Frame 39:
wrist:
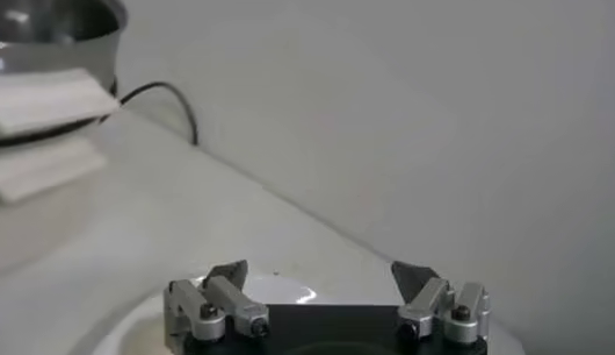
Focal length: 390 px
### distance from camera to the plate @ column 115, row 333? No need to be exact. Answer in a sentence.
It's about 31 centimetres away.

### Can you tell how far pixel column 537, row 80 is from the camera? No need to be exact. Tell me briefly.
Estimated at 44 centimetres.

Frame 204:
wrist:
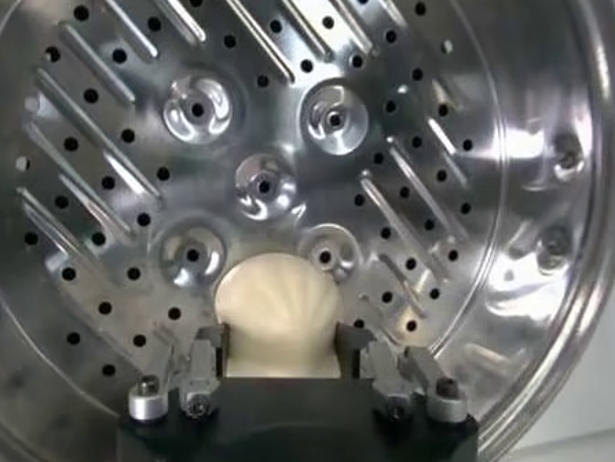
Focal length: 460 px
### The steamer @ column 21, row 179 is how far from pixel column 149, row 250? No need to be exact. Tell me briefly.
Straight line: 7 centimetres.

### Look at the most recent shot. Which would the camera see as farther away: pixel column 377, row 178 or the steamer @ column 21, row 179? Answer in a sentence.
Pixel column 377, row 178 lies farther out.

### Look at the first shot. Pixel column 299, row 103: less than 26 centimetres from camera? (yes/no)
no

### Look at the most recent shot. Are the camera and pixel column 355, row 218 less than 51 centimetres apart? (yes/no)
yes

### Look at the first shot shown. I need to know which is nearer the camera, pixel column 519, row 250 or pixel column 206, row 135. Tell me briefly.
Pixel column 519, row 250, it seems.

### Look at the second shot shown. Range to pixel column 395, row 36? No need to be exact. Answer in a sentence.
I'd estimate 25 centimetres.

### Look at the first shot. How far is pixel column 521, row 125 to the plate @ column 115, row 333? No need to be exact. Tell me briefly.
Around 48 centimetres, point to point.

